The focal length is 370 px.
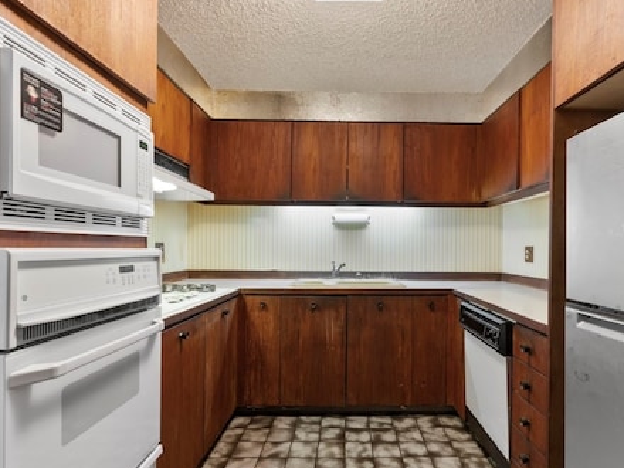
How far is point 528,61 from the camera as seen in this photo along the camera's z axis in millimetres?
2227

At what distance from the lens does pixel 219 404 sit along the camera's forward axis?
7.37ft

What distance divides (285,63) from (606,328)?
7.63 ft

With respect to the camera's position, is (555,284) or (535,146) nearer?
(555,284)

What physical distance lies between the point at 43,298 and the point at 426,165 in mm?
2556

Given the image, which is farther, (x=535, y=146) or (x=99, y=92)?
(x=535, y=146)

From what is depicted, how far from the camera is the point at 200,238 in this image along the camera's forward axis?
3249 millimetres

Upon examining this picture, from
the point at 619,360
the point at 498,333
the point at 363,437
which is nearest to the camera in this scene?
the point at 619,360

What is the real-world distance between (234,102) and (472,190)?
2.01m

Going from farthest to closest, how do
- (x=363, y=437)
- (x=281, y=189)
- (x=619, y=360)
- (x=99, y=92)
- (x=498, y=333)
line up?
1. (x=281, y=189)
2. (x=363, y=437)
3. (x=498, y=333)
4. (x=99, y=92)
5. (x=619, y=360)

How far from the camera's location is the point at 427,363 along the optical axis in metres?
2.54

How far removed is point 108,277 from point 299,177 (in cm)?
197

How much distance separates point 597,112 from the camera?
1.33m

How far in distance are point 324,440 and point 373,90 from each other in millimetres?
2503

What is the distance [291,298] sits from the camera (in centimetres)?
265

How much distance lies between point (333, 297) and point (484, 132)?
5.50ft

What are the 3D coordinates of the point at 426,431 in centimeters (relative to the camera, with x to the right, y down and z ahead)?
(74, 127, 229)

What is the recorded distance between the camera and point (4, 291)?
0.78 m

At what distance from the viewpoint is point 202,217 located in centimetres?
325

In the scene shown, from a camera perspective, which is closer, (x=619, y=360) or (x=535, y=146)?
(x=619, y=360)

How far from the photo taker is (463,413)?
7.63ft

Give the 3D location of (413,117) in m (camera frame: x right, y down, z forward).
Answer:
(0.83, -0.94, 2.97)

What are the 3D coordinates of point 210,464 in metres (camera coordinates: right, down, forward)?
(-0.54, 1.26, 2.07)
